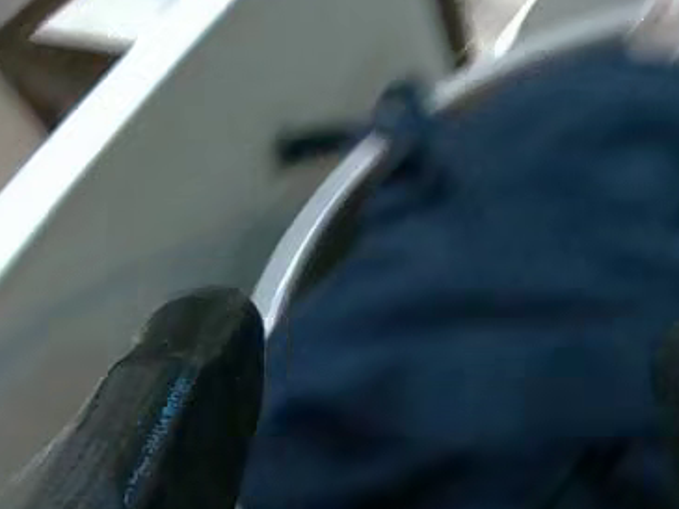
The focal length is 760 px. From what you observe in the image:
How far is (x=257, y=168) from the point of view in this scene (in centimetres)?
32.6

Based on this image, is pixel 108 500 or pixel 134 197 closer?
pixel 108 500

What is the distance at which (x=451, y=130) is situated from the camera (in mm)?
262

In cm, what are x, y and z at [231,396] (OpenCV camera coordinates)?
(-1.2, 1.6, 8.6)

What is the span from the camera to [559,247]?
20.5 centimetres

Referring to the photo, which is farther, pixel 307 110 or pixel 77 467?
pixel 307 110

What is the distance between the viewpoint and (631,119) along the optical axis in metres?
0.225

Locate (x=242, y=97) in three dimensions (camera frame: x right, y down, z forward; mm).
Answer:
(-39, -64, 313)

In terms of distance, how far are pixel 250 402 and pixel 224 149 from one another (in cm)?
22.3

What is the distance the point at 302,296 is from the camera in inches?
10.71

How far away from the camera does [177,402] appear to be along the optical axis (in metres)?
0.071

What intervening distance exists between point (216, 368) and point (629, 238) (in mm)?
153

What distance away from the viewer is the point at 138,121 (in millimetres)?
272

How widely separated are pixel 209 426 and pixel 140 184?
0.210 metres

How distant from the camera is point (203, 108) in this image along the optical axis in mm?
296

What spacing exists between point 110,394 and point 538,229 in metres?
0.163

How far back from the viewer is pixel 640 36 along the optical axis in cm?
25.8

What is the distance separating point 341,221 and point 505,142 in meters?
0.072

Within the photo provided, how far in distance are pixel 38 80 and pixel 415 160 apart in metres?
0.700

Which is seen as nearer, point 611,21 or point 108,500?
point 108,500

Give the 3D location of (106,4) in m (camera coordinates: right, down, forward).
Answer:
(-0.263, -0.283, 0.878)
